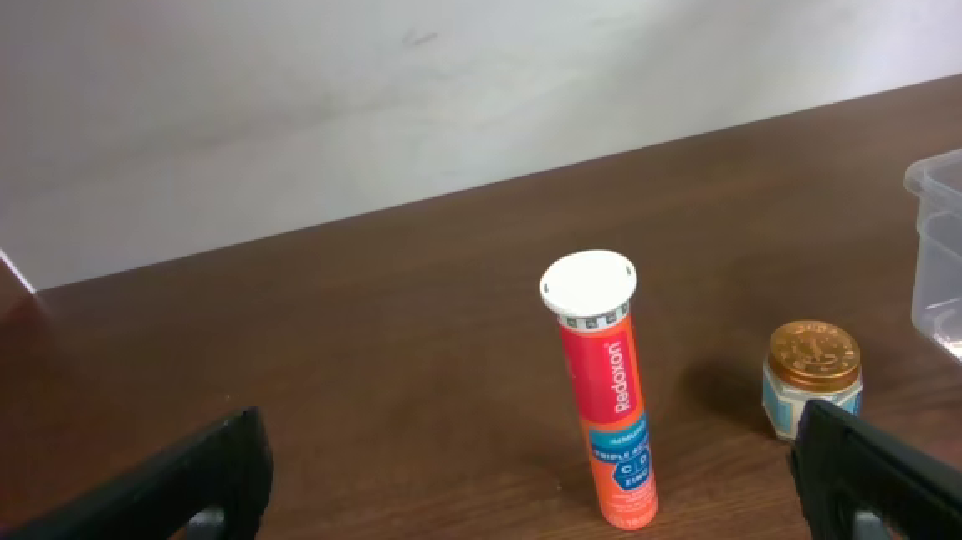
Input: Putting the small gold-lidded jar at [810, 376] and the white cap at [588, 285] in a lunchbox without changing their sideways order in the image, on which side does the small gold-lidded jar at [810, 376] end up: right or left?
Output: right
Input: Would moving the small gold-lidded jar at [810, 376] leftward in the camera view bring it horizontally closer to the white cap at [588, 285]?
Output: yes
